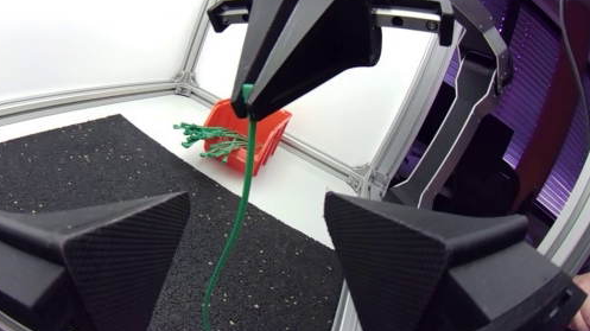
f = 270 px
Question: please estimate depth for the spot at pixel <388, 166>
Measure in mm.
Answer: 765 mm

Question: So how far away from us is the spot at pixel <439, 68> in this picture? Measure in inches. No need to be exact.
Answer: 25 in

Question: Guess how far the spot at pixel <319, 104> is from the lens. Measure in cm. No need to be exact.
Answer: 80 cm

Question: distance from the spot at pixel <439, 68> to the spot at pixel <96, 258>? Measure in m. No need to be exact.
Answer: 0.79 m

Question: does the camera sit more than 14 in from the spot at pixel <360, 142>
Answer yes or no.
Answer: yes

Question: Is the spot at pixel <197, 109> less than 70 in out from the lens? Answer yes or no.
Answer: yes

